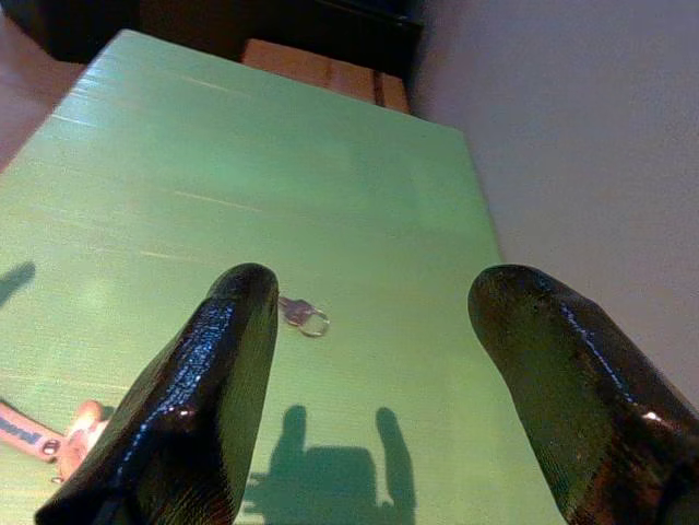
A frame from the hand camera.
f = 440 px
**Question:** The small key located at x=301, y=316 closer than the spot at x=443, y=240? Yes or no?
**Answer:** Yes.

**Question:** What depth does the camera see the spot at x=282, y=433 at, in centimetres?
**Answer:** 26.5 centimetres.

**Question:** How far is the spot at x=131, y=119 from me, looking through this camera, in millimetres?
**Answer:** 406 millimetres.

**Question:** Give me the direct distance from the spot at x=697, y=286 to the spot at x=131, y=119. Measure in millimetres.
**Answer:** 449 millimetres.

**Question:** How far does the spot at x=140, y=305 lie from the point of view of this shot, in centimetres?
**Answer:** 29.0 centimetres.

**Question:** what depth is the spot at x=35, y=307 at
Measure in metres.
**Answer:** 0.268 metres.

